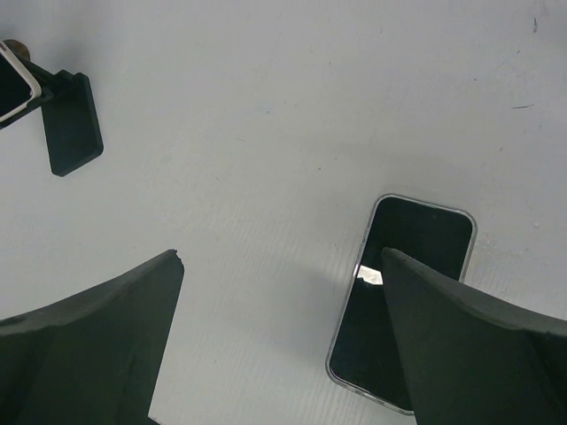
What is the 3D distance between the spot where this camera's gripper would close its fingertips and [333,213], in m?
0.147

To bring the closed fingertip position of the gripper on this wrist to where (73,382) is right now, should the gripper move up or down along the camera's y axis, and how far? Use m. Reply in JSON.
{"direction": "down", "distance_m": 0.018}

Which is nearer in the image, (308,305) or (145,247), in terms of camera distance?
(308,305)

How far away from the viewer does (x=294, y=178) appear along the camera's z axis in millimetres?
305

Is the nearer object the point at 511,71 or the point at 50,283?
the point at 511,71

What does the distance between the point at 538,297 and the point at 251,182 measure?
237mm

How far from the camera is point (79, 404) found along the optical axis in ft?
0.251

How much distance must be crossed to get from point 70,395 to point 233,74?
32.9 cm

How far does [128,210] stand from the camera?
0.357 meters

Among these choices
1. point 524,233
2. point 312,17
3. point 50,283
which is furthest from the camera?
point 50,283

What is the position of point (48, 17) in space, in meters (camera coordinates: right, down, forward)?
(-0.318, -0.269, 0.461)

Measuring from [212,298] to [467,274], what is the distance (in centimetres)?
20.9

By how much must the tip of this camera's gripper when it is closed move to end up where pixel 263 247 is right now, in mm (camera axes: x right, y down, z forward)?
(-17, 9, 153)

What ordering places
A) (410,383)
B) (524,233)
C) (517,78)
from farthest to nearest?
(517,78), (524,233), (410,383)

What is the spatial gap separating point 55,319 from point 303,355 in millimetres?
226

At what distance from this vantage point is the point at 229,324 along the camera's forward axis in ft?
0.981

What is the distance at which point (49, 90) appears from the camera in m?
0.341

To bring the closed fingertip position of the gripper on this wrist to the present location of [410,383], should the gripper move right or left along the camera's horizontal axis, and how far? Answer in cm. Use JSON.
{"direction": "right", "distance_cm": 4.4}

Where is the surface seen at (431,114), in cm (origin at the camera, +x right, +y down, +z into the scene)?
(11.9, -8.3, 27.8)

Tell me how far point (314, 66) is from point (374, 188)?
13.1cm

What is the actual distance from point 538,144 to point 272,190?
0.680ft

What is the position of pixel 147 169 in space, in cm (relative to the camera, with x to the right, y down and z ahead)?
(-14.3, -5.0, 35.9)

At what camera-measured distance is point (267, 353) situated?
0.284m

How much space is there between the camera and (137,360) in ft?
0.346

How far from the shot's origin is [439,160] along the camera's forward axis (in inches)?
10.61

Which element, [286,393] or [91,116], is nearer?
[286,393]

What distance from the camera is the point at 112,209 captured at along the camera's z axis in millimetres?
365
